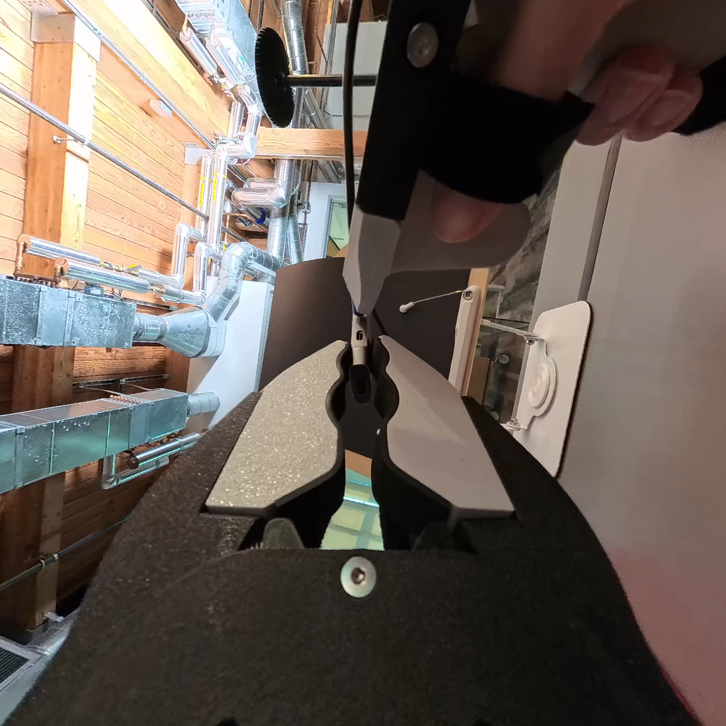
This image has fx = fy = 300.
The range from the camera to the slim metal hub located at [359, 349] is 5.0 inches.
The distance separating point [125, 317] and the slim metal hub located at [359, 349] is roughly 97.5 inches.
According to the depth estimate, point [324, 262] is 19.5 inches from the camera.
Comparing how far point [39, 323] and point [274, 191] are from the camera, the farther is point [274, 191].
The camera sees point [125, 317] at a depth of 79.5 inches.
